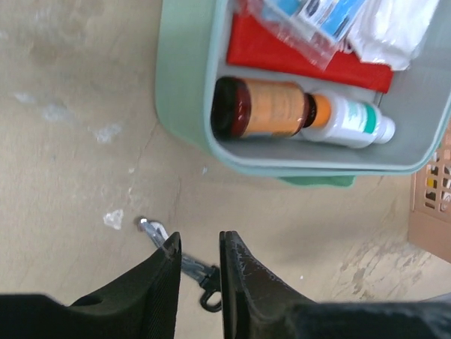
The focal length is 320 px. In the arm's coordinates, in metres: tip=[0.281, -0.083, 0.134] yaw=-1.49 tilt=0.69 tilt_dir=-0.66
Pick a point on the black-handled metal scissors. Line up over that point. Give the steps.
Black-handled metal scissors: at (204, 273)
Spot straight below the gripper: (135, 168)
Offset right in the picture ≈ 0.060 m
Offset up in the picture ≈ -0.118 m
Picture right, in the arm's axes = (cos(yaw), sin(yaw)) = (cos(-1.49), sin(-1.49)) = (0.081, -0.997)
Picture up, in the arm's axes = (-sin(yaw), cos(yaw)) = (0.997, 0.081)
Move = offset right · picture right + offset up · picture up = 0.060 · (0.081, -0.997) + (-0.118) · (0.997, 0.081) = (-0.113, -0.069) m
Target = tip + move = (0.281, -0.083) + (-0.113, -0.069) = (0.168, -0.152) m
Length of the move = √((-0.113)² + (-0.069)²) = 0.132 m
Lined up already (within 0.02 m)? 0.132 ≥ 0.02, so no
